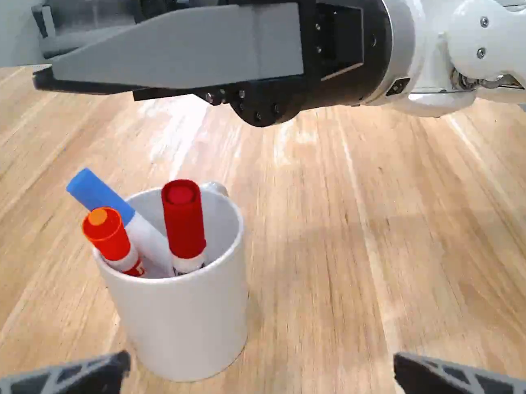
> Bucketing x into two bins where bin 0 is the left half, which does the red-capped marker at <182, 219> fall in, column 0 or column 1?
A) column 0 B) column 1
A)
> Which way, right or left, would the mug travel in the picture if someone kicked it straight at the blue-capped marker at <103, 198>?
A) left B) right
A)
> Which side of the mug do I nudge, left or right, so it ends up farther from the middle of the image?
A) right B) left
A)
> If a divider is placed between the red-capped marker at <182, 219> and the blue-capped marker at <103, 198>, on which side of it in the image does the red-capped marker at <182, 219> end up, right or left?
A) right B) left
A)
